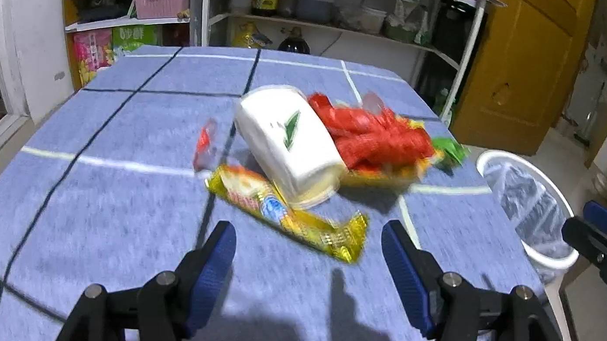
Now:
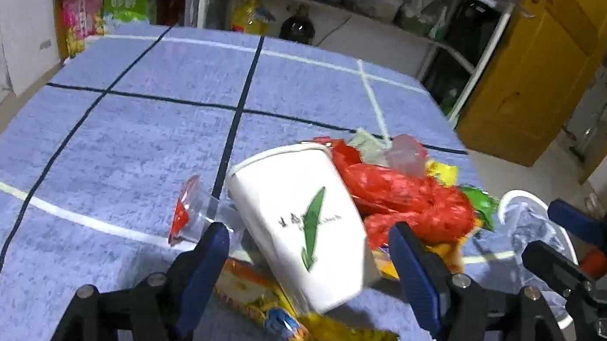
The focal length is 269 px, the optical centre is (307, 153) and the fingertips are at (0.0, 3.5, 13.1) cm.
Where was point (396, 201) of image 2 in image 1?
[359, 129]
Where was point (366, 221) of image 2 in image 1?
[337, 142]
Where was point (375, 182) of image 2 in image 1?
[342, 116]
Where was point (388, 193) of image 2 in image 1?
[352, 123]
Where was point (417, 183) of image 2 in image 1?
[376, 116]
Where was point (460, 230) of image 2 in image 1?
[417, 152]
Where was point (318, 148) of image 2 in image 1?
[296, 91]
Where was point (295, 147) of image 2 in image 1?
[278, 89]
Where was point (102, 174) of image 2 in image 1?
[139, 138]
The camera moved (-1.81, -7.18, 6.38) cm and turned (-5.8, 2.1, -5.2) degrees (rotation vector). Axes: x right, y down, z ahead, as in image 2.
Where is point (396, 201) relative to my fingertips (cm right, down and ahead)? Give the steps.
Same point in image 1: (359, 129)
Lens distortion: small
Corrected for the turn = (359, 129) rotated by (5.8, -2.1, 5.2) degrees = (353, 106)
Parallax in y = 106 - 201 = -95 px
Pixels from centre = 106 - 153 = -47 px
Depth = (focal length * move down - pixels from centre * move ahead) / parallax = (269 * (-7.18) - (-47) * 6.38) / (-95) = (-1931.42 - (-299.86)) / (-95) = -1631.56 / (-95) = 17.2 cm
Right of the camera ~ 6.0 cm
Down from the camera ~ 3.2 cm
Offset = (right, down, depth) - fingertips = (6.0, 3.2, 17.2) - (0.0, 3.5, 13.1) = (6.0, -0.3, 4.1) cm
Between the fingers? no
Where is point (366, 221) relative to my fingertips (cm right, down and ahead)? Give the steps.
Same point in image 1: (337, 142)
Lens distortion: small
Corrected for the turn = (337, 142) rotated by (5.8, -2.1, 5.2) degrees = (329, 117)
Parallax in y = 117 - 221 = -104 px
Pixels from centre = 117 - 153 = -36 px
Depth = (focal length * move down - pixels from centre * move ahead) / parallax = (269 * (-7.18) - (-36) * 6.38) / (-104) = (-1931.42 - (-229.68)) / (-104) = -1701.74 / (-104) = 16.4 cm
Right of the camera ~ 3.7 cm
Down from the camera ~ 4.3 cm
Offset = (right, down, depth) - fingertips = (3.7, 4.3, 16.4) - (0.0, 3.5, 13.1) = (3.7, 0.8, 3.3) cm
Between the fingers? no
